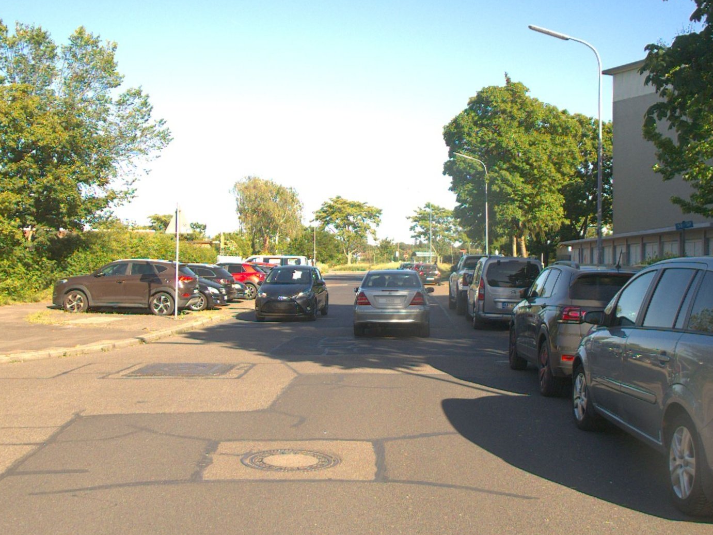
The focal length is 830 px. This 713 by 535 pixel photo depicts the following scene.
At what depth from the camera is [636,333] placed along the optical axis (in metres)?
6.63

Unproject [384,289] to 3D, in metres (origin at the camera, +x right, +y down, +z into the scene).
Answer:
(0.59, 0.44, 17.54)

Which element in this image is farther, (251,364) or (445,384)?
(251,364)

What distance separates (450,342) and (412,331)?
8.85 ft

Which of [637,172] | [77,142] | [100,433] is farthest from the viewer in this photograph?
[637,172]

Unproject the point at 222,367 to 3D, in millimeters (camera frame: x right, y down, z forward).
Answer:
(-2024, 1450, 12600)

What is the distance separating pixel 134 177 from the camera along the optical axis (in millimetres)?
33234

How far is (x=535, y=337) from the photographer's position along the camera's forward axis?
1103cm

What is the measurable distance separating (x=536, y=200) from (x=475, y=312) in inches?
1573

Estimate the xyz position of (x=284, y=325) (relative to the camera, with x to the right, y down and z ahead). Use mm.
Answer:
(-1854, 1422, 21391)

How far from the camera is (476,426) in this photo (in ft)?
26.4

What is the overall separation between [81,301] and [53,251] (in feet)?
26.8

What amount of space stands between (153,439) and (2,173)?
2491 cm

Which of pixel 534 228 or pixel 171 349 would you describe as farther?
pixel 534 228

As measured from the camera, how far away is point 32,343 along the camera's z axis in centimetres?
1567

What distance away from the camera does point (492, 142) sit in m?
60.3

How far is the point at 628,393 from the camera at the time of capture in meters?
6.65

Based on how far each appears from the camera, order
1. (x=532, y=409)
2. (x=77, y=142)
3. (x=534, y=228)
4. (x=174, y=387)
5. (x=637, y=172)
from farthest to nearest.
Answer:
(x=534, y=228) > (x=637, y=172) > (x=77, y=142) > (x=174, y=387) > (x=532, y=409)

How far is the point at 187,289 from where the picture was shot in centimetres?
2530

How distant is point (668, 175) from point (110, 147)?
808 inches

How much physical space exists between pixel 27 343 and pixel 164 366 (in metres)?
4.65

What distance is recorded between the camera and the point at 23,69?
102ft
